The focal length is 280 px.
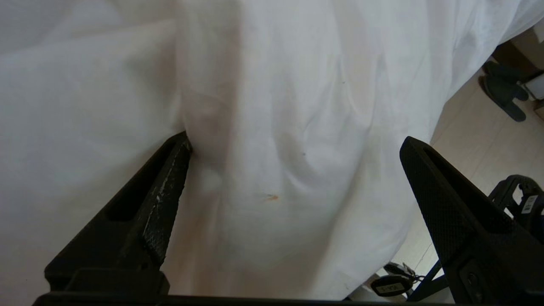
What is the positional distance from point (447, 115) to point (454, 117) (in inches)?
1.62

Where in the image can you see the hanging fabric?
[297,106]

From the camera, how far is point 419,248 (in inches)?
36.54

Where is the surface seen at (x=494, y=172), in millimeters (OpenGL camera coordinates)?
(953, -66, -1176)

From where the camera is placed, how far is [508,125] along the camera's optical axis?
130.1 cm

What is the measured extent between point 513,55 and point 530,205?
4.709ft

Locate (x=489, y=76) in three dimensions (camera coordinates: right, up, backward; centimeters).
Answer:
(104.6, 39.1, -132.5)

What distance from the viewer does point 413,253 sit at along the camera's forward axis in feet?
3.006

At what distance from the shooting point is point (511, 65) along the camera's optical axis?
1395mm

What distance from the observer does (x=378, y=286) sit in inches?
15.43

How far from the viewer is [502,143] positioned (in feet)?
4.099

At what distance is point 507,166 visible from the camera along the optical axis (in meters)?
1.219

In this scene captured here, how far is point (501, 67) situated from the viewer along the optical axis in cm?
134.9
